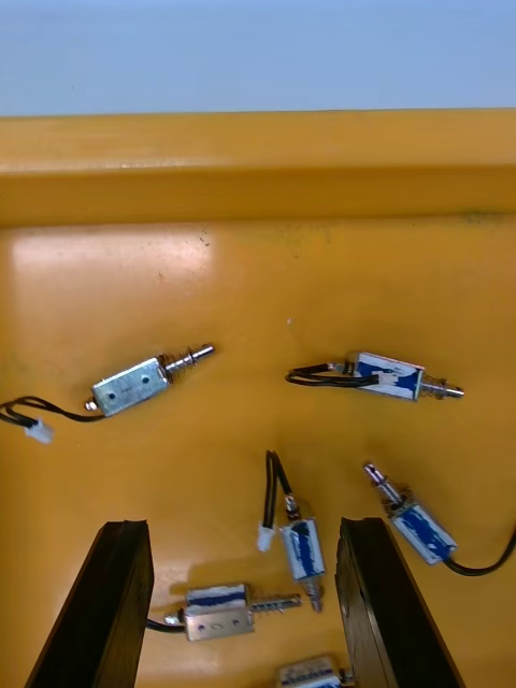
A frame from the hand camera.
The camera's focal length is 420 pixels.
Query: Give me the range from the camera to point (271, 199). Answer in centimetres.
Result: About 14.9 cm.
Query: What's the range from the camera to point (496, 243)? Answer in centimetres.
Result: About 18.3 cm.
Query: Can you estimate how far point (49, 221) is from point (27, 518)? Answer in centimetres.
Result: About 13.4 cm.
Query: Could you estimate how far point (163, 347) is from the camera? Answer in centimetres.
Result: About 18.5 cm.
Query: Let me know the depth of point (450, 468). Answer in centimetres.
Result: About 19.3 cm.
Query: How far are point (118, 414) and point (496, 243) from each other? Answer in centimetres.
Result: About 18.2 cm.
